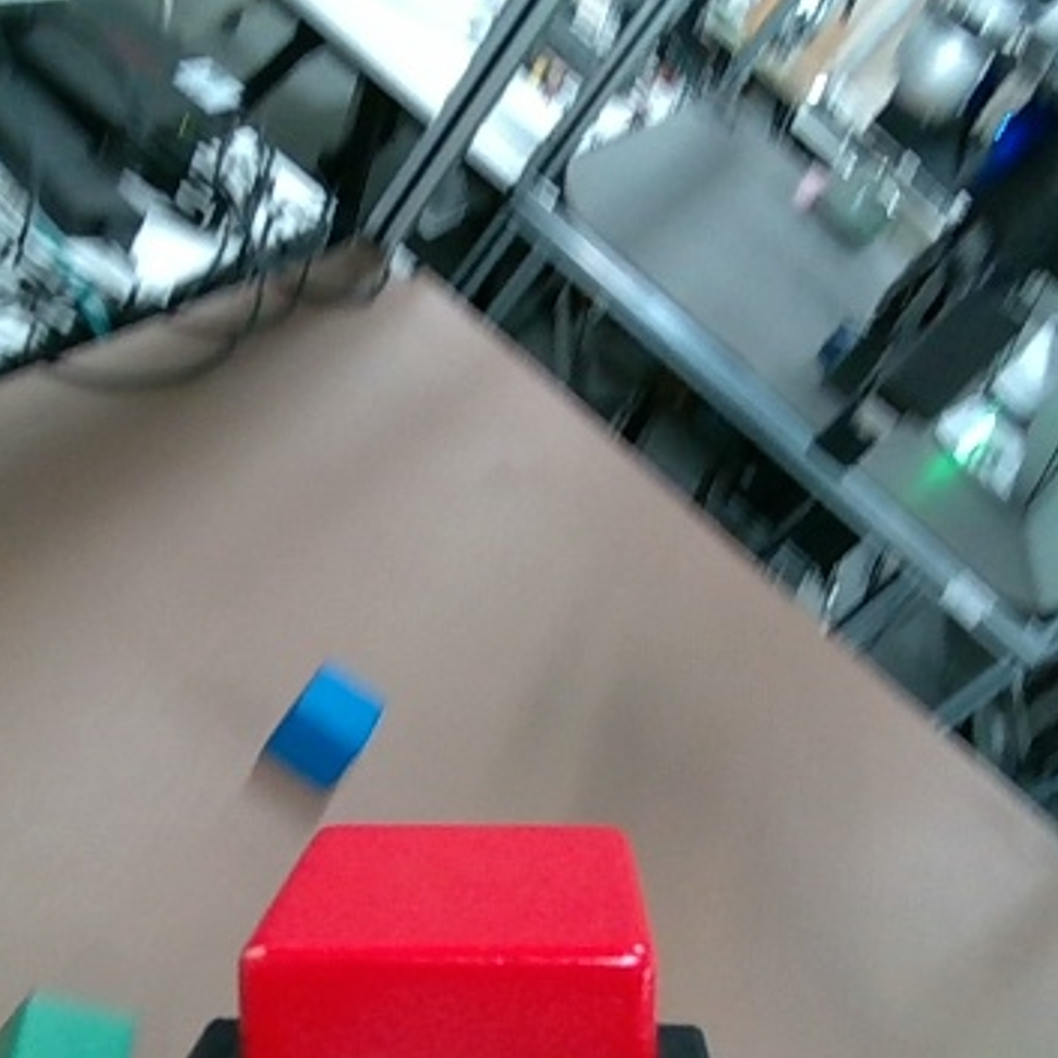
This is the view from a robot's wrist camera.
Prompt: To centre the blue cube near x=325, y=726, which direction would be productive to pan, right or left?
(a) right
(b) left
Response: (b)

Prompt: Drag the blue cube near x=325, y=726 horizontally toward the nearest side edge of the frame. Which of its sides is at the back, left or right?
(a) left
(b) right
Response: (b)

